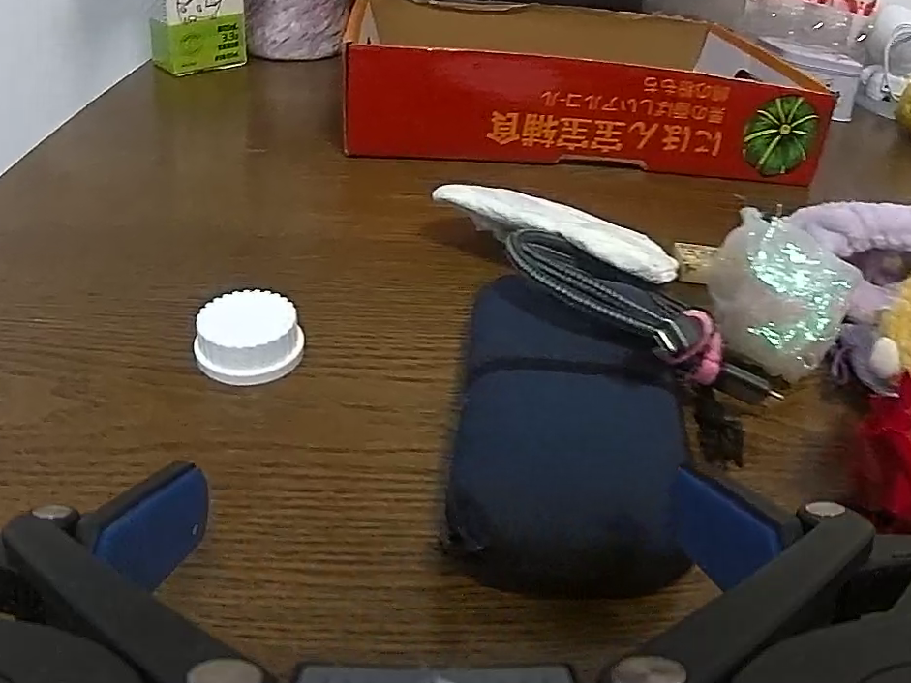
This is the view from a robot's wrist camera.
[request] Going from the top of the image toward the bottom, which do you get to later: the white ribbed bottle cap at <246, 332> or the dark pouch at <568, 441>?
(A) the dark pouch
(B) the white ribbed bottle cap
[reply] A
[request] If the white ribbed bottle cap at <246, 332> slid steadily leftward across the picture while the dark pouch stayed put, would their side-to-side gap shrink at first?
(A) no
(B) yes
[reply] A
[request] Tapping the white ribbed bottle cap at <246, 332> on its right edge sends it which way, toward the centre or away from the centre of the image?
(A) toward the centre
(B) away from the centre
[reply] B
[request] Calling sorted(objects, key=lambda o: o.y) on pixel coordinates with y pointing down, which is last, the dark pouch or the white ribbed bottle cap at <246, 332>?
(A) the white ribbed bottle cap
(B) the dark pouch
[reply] B
